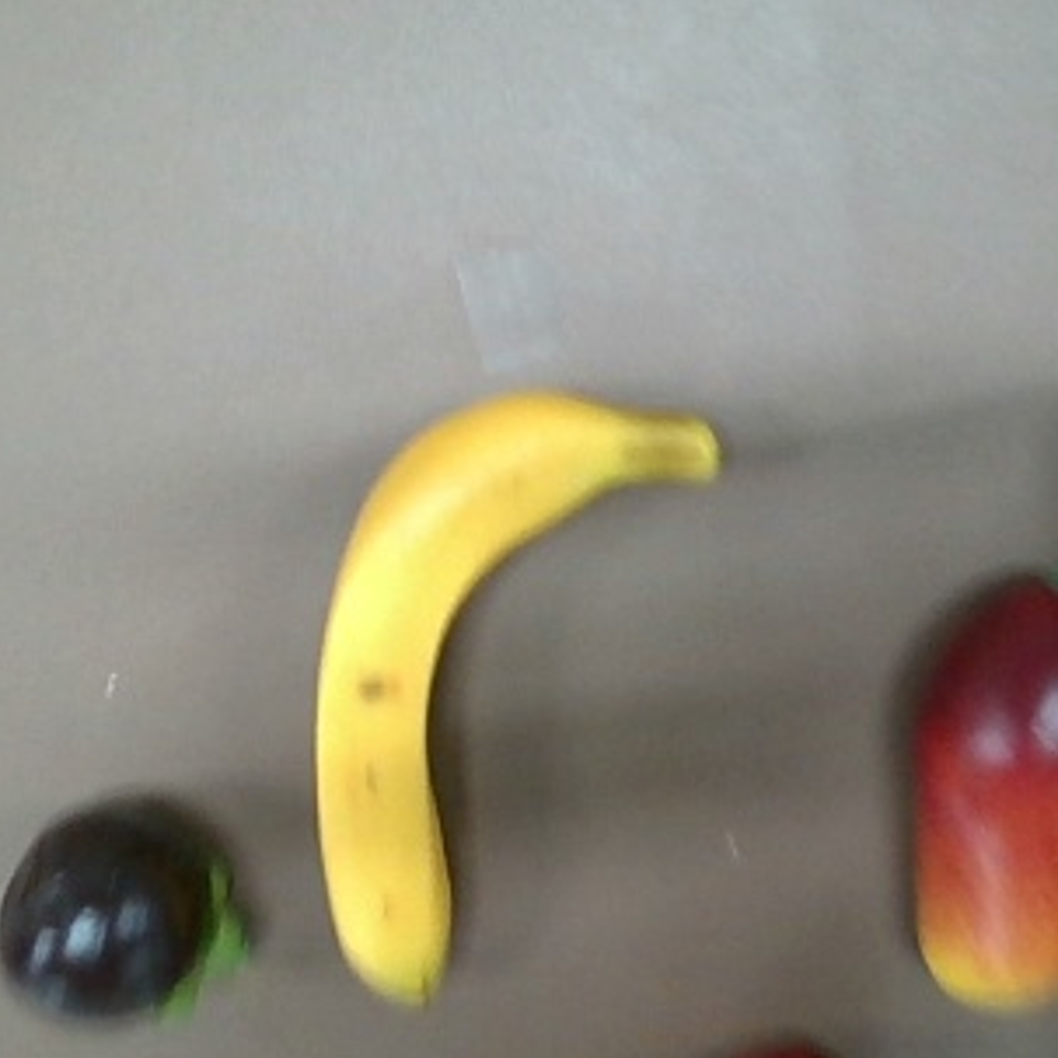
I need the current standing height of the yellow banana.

4.0 cm

